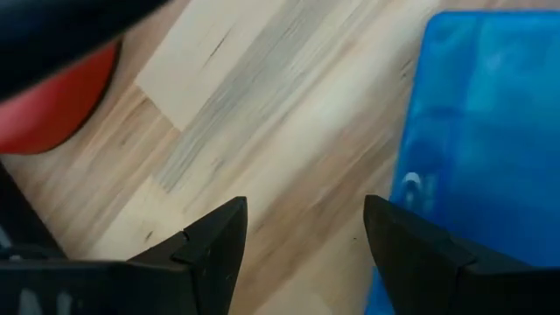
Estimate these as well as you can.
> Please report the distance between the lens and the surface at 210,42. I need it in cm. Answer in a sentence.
The surface at 210,42 sits 14.2 cm from the camera.
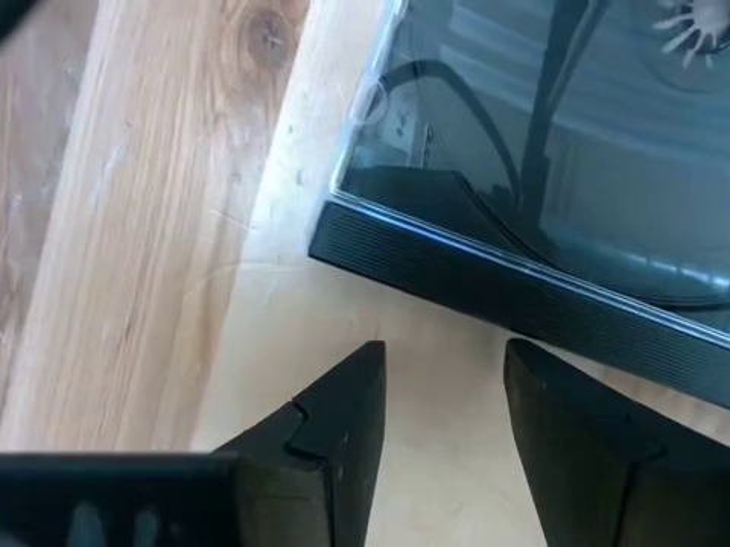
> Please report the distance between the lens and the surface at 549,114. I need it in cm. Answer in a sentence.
The surface at 549,114 sits 10.2 cm from the camera.
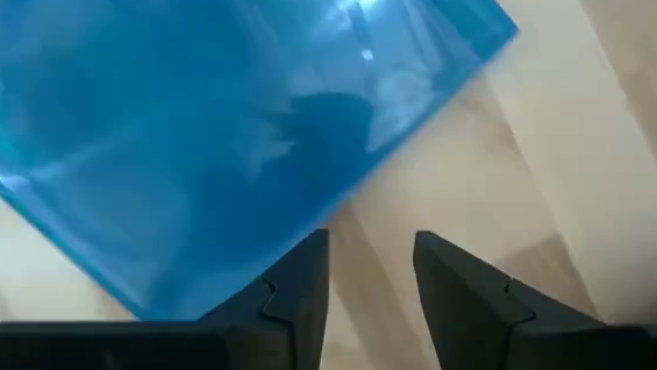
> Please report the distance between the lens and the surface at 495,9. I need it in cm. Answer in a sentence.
The surface at 495,9 sits 13.6 cm from the camera.
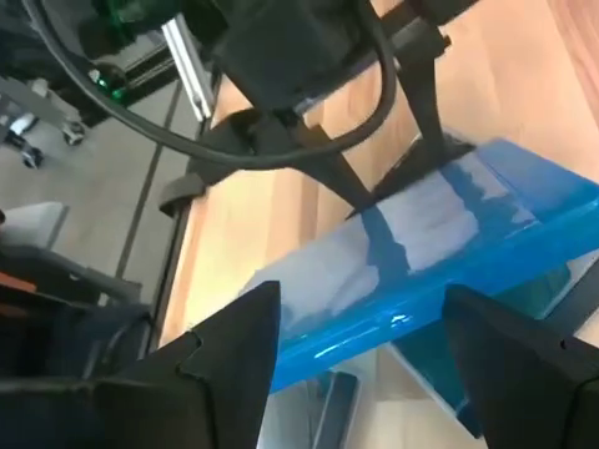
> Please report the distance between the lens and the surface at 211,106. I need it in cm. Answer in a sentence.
The surface at 211,106 sits 43.8 cm from the camera.
